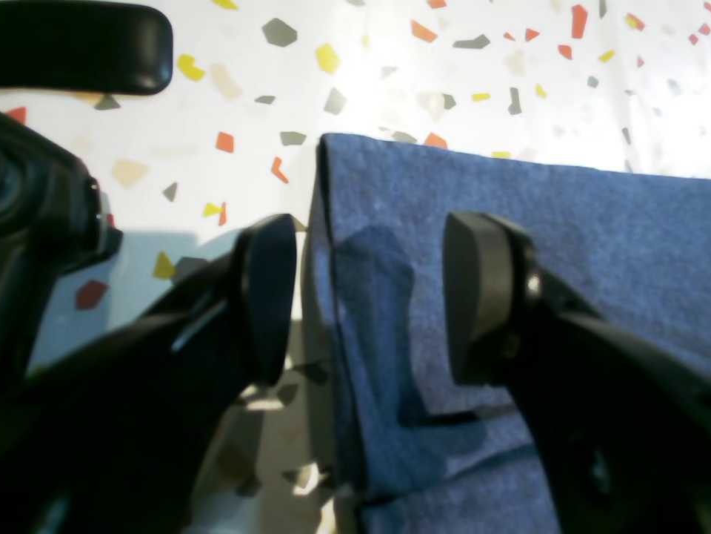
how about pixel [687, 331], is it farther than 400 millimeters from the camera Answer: No.
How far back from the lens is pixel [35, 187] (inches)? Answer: 4.5 inches.
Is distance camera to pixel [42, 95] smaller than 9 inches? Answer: Yes.
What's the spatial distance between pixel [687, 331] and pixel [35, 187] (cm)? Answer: 25.0 centimeters.
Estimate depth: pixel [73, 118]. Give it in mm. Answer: 160 millimeters.
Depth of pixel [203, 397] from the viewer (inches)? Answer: 3.2 inches.
